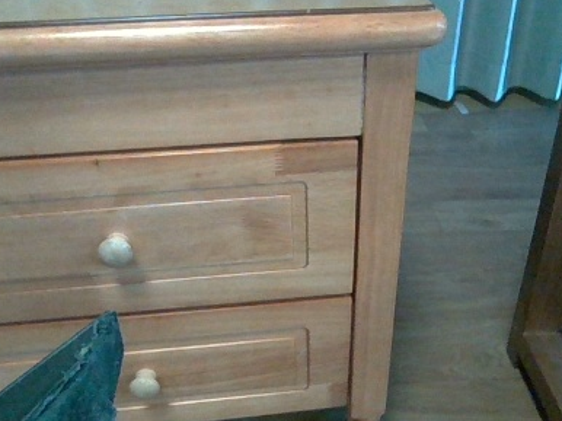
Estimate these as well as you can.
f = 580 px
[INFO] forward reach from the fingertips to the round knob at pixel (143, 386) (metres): 0.274
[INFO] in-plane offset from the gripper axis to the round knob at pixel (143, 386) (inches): left 5.8, then down 12.7
